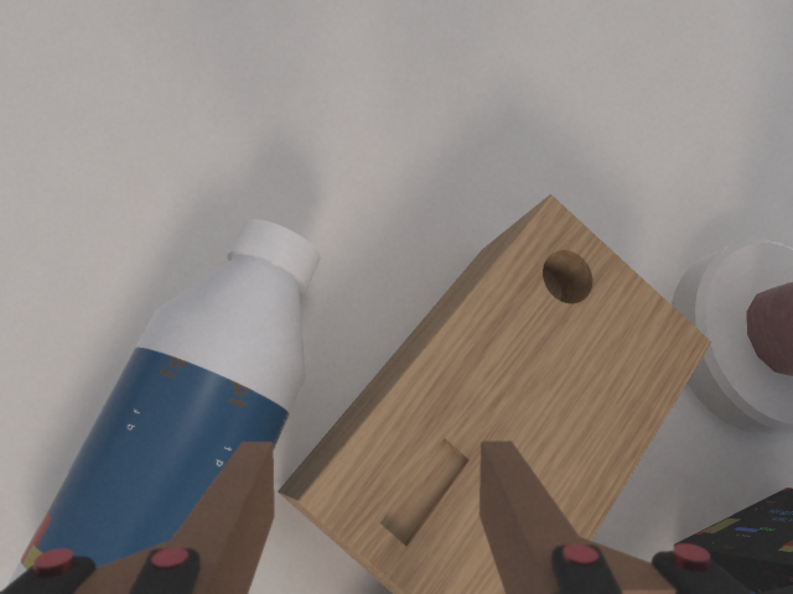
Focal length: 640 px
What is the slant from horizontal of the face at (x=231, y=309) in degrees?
29

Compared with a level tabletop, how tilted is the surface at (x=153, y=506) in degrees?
3

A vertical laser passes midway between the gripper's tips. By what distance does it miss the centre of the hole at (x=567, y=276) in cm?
10.1

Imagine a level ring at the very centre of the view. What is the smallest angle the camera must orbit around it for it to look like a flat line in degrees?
69

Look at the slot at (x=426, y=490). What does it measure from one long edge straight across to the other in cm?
1.0

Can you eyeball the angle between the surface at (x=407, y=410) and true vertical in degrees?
90

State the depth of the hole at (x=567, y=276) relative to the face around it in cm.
2.1

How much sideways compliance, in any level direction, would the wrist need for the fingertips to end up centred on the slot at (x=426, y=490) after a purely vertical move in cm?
2.6

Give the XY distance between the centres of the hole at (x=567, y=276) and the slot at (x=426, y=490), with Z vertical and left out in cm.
8.6

